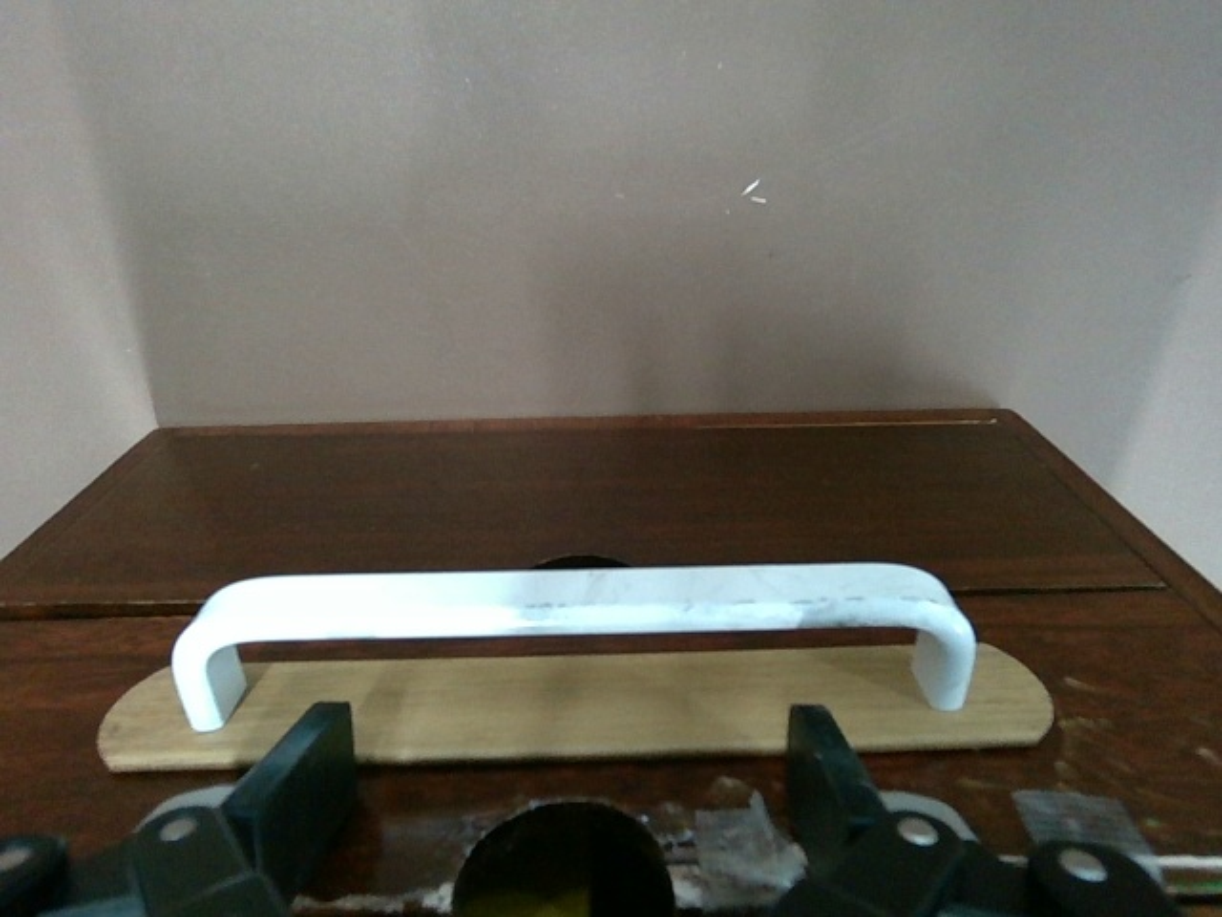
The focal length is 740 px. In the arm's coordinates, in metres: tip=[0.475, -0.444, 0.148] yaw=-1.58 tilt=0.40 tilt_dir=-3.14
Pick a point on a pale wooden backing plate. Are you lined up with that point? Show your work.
Pale wooden backing plate: at (646, 705)
Spot straight below the gripper: (570, 746)
Offset right in the picture ≈ 0.017 m
Offset up in the picture ≈ 0.008 m
Picture right, in the arm's axes = (cos(yaw), sin(yaw)) = (cos(-1.58), sin(-1.58)) = (-0.009, -1.000)
Picture up, in the arm's axes = (-sin(yaw), cos(yaw)) = (1.000, -0.009)
Move = offset right × picture right + offset up × picture up = 0.017 × (-0.009, -1.000) + 0.008 × (1.000, -0.009) = (0.008, -0.017) m
Target = tip + move = (0.475, -0.444) + (0.008, -0.017) = (0.483, -0.461) m
Distance to move = √(0.008² + (-0.017)²) = 0.019 m
Lined up (within 0.02 m)? 0.019 < 0.02, so yes
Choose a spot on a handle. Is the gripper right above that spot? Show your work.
Handle: at (787, 597)
Spot straight below the gripper: (570, 746)
Offset right in the picture ≈ 0.046 m
Offset up in the picture ≈ 0.038 m
Picture right, in the arm's axes = (cos(yaw), sin(yaw)) = (cos(-1.58), sin(-1.58)) = (-0.009, -1.000)
Picture up, in the arm's axes = (-sin(yaw), cos(yaw)) = (1.000, -0.009)
Move = offset right × picture right + offset up × picture up = 0.046 × (-0.009, -1.000) + 0.038 × (1.000, -0.009) = (0.038, -0.046) m
Target = tip + move = (0.475, -0.444) + (0.038, -0.046) = (0.513, -0.490) m
Distance to move = √(0.038² + (-0.046)²) = 0.060 m
Lined up (within 0.02 m)? 0.060 ≥ 0.02, so no
